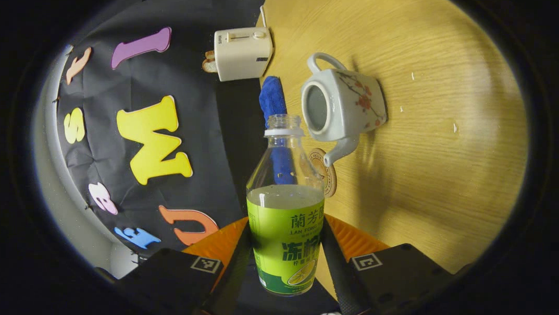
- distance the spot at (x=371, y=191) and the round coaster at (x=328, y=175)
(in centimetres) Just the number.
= 8.3
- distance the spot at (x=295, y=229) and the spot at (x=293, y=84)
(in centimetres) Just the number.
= 30.7
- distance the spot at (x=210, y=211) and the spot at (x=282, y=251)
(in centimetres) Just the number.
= 63.2
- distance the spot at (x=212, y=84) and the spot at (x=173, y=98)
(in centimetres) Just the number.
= 15.7
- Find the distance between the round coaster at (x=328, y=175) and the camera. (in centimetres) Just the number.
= 24.0
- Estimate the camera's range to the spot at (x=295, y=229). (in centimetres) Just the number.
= 9.4
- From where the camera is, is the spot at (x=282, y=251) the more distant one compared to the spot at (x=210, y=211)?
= No.
